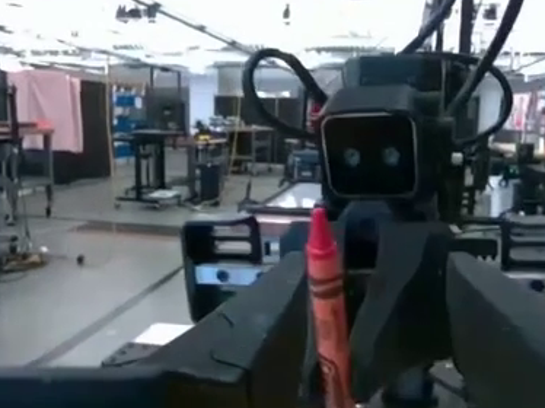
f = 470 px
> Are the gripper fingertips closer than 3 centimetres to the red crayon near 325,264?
yep
